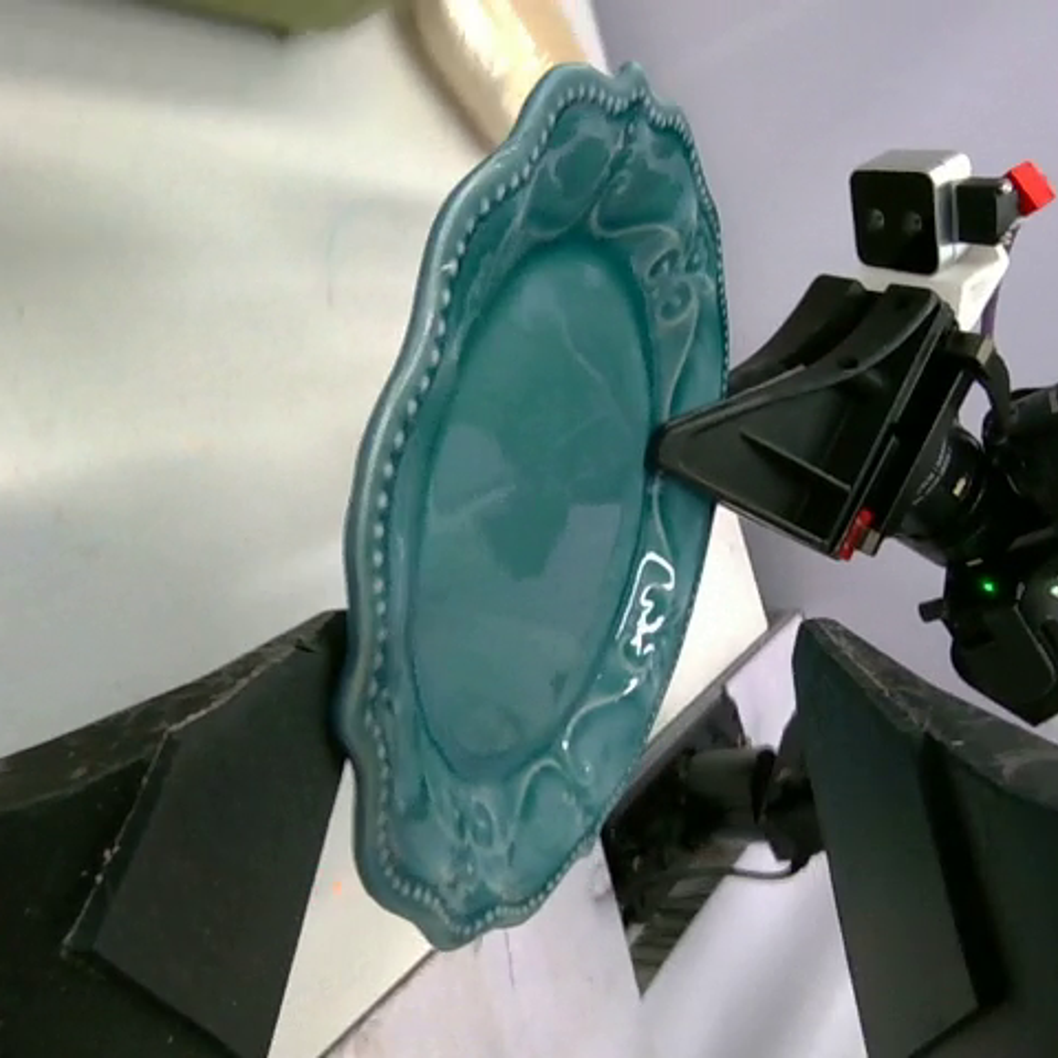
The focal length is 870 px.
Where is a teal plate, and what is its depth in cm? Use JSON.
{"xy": [523, 563], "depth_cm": 21.3}
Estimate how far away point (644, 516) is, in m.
0.28
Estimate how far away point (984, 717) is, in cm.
9.7
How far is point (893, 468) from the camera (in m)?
0.32
